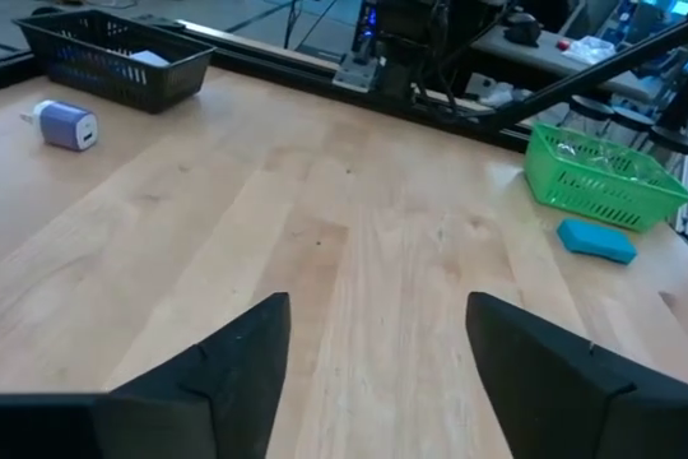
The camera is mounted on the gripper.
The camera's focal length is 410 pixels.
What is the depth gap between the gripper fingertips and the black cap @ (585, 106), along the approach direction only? 0.364 meters.
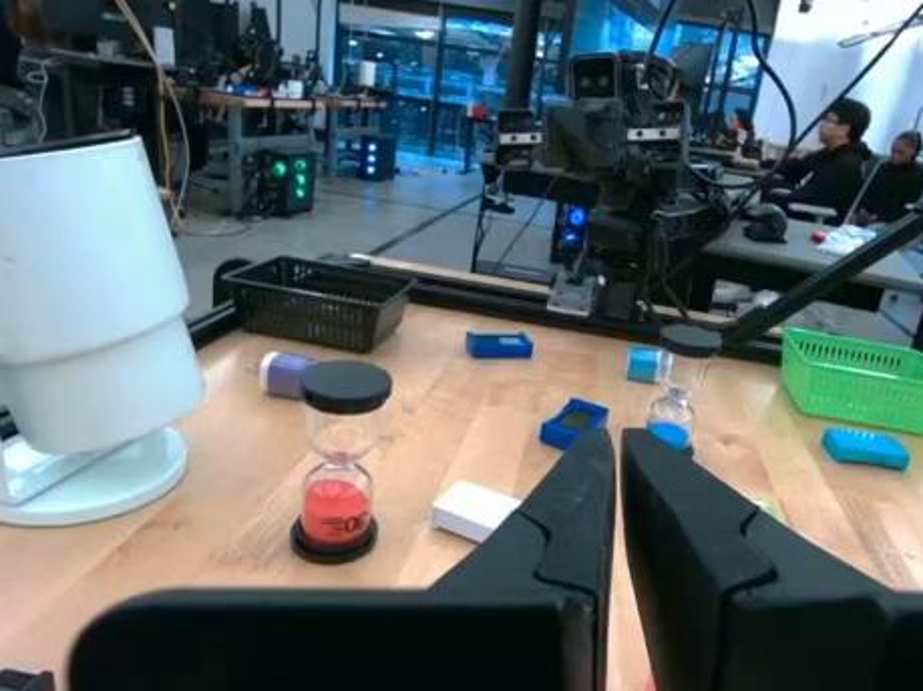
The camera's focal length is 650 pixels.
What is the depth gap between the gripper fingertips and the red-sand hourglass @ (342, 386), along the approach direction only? 0.193 meters.
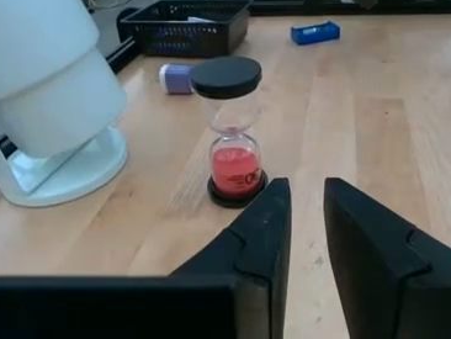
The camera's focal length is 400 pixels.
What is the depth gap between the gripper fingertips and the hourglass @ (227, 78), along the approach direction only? 0.139 meters.
